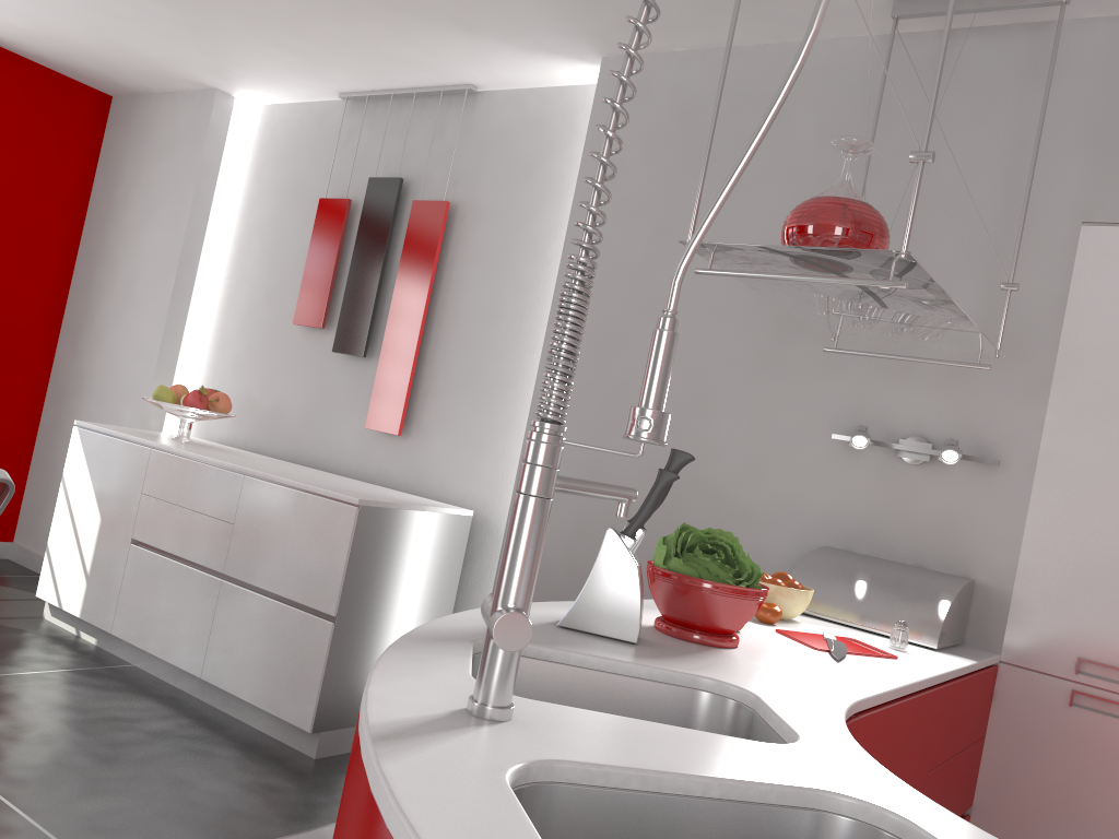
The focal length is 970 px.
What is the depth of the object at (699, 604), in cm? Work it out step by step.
Edges: (646, 571), (764, 599)
Actual size: about 22.5 cm
Apparent size = sqrt((764 - 646)^2 + (599 - 571)^2) = 121 px
Distance from the camera = focal length * actual size / apparent size = 970 * 22.5 / 121 = 180.4 cm
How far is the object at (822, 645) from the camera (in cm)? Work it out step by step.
Edges: (775, 630), (896, 657)
Actual size: about 26.4 cm
Apparent size = sqrt((896 - 775)^2 + (657 - 630)^2) = 124 px
Distance from the camera = focal length * actual size / apparent size = 970 * 26.4 / 124 = 206.5 cm
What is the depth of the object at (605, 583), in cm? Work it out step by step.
Edges: (613, 529), (588, 632)
Actual size: about 18.0 cm
Apparent size = sqrt((613 - 588)^2 + (632 - 529)^2) = 106 px
Distance from the camera = focal length * actual size / apparent size = 970 * 18.0 / 106 = 164.7 cm
